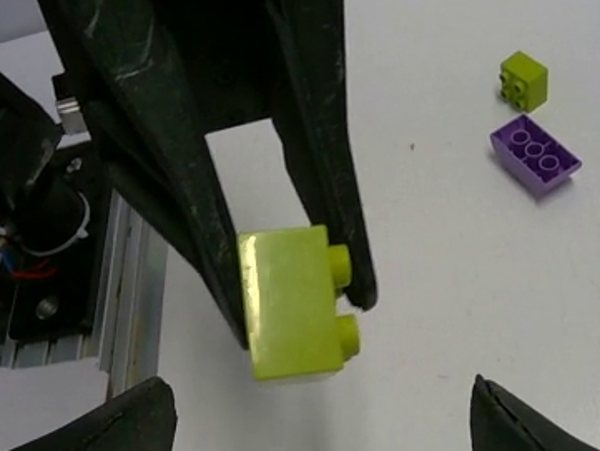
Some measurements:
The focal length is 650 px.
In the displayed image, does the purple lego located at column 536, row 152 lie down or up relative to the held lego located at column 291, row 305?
up
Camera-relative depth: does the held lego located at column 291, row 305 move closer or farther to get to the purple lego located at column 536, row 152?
farther
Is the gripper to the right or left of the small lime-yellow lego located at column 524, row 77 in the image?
left
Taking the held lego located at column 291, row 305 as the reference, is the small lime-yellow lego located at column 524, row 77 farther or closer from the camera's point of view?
farther
